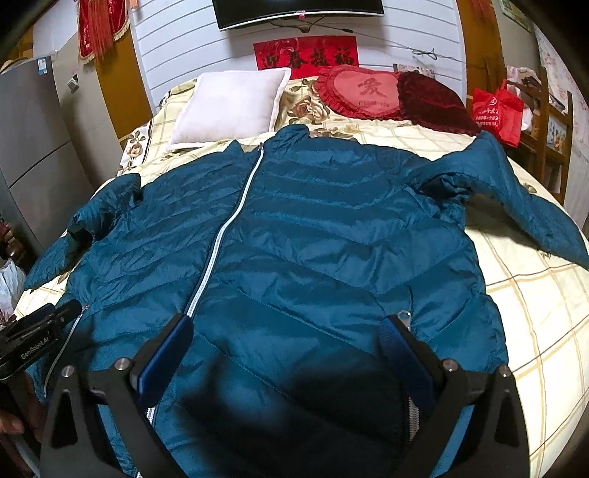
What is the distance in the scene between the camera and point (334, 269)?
0.179 m

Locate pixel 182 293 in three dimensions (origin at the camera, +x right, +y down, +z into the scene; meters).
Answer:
(-0.094, 0.039, 0.192)

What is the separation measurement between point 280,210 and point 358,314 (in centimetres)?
16.0

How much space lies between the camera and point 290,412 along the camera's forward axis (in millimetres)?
105

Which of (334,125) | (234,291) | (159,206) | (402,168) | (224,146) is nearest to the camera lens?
(234,291)

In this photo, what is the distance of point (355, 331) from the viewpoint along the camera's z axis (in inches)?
5.42

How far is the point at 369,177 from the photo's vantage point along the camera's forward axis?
0.943 ft

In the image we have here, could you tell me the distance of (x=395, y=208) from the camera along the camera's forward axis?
220 millimetres

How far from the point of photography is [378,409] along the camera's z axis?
0.097 meters

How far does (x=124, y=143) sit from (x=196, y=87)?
2.487 feet

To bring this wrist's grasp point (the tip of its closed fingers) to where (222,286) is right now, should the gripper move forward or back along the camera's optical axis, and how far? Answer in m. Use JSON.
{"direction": "forward", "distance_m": 0.062}

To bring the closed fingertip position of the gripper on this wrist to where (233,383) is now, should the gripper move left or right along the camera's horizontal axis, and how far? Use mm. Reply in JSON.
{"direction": "left", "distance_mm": 33}

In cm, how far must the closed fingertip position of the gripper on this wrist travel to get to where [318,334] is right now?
3.0

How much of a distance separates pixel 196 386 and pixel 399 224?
0.735 ft

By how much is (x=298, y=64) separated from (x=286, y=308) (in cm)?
112.9

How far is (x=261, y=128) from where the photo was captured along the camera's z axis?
670mm

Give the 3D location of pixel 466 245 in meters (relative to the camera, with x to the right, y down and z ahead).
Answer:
(0.173, -0.006, 0.164)

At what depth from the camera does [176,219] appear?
0.301 m

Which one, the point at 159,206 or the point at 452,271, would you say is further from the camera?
the point at 159,206

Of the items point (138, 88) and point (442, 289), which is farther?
point (138, 88)

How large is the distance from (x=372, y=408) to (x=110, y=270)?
1.058 ft

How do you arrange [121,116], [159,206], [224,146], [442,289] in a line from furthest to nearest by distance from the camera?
[121,116], [224,146], [159,206], [442,289]

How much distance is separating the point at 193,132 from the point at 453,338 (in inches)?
33.52

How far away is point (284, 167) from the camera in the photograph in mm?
357

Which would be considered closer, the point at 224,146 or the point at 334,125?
the point at 224,146

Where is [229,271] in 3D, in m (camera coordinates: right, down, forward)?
(-0.049, 0.018, 0.199)

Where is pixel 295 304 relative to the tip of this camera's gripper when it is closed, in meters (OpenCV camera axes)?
(0.006, 0.001, 0.029)
